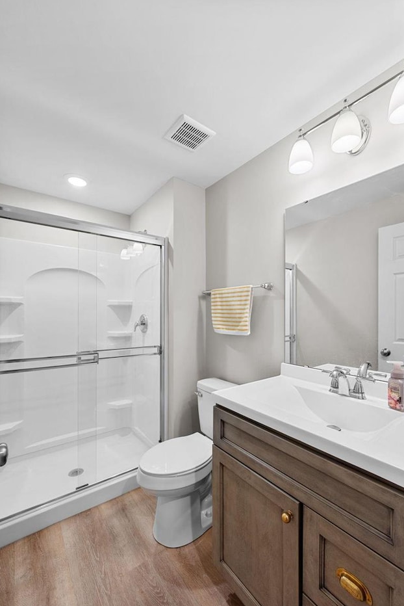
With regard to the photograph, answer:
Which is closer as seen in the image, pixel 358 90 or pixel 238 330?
pixel 358 90

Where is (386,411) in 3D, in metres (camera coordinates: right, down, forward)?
(0.68, 0.40, 1.00)

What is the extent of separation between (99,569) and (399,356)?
1695mm

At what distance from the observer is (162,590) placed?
3.94 feet

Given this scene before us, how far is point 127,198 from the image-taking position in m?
2.53

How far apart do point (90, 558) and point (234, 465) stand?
978 mm

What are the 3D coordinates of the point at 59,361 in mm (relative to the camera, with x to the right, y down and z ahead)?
(-932, 381, 1789)

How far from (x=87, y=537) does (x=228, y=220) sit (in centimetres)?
215

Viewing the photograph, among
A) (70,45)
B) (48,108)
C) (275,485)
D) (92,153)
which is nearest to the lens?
(275,485)

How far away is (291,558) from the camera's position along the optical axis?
835mm

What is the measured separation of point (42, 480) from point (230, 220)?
221 centimetres

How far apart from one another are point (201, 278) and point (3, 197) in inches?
68.9

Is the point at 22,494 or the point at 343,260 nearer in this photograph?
the point at 343,260

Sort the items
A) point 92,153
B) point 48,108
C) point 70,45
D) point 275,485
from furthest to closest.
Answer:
point 92,153
point 48,108
point 70,45
point 275,485

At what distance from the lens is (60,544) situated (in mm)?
1447

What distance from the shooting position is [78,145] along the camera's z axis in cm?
175

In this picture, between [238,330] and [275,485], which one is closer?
[275,485]

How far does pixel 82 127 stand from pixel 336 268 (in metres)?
1.61

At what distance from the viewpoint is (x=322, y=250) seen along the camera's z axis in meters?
1.43

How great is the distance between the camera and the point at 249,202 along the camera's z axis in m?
1.89

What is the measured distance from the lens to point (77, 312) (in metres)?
1.94

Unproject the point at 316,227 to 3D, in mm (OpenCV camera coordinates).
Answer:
(610, -402, 1457)

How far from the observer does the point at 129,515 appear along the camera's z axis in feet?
5.45
